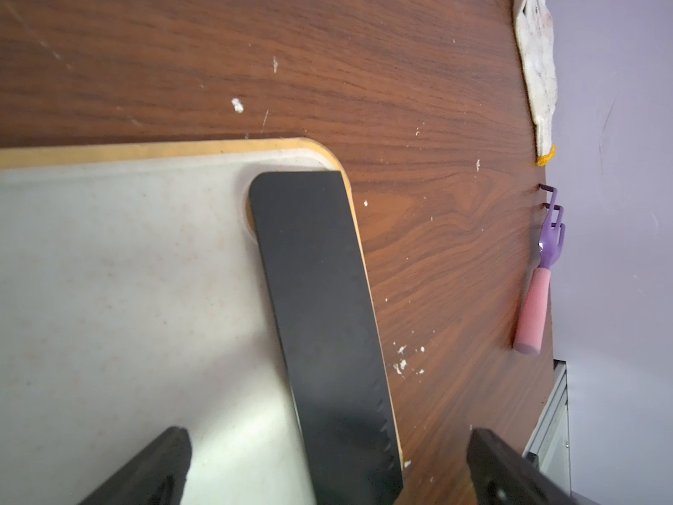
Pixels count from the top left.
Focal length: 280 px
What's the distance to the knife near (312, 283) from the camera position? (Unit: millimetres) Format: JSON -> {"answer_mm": 132}
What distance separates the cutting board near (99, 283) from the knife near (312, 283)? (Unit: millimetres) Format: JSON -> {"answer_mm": 78}
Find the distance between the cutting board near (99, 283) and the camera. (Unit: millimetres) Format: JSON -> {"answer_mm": 81}
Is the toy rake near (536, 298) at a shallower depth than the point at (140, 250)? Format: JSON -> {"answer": false}
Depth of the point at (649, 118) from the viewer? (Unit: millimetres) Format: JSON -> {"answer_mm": 372}
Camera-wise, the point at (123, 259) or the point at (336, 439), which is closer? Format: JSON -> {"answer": "point at (123, 259)"}
